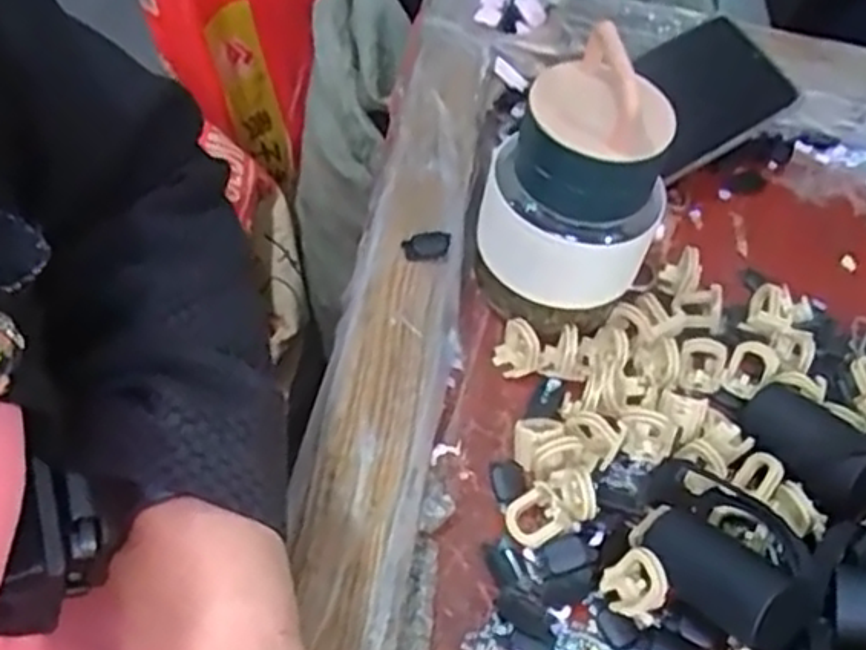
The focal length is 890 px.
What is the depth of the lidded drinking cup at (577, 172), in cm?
38.8
